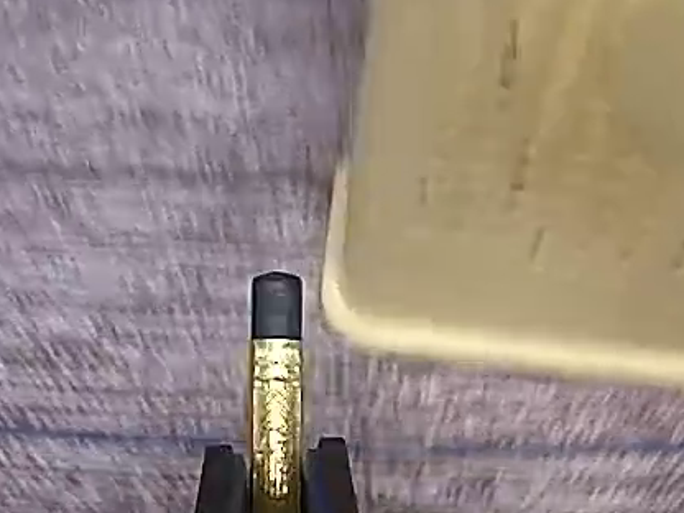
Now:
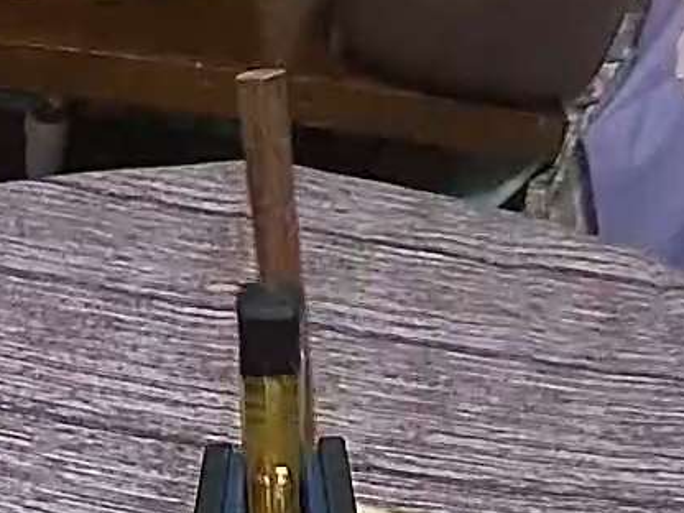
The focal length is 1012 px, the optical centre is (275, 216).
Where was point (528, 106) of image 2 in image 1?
out of view
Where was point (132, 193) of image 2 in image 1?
out of view
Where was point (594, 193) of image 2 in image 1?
out of view
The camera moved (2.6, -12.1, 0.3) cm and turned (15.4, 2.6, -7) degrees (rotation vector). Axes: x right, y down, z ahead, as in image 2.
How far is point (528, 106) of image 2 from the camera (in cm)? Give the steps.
Match in image 1: out of view, so can't triangulate
Estimated depth ≈ 71.1 cm
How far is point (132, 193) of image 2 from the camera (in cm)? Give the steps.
Match in image 1: out of view, so can't triangulate
Estimated depth ≈ 52.5 cm
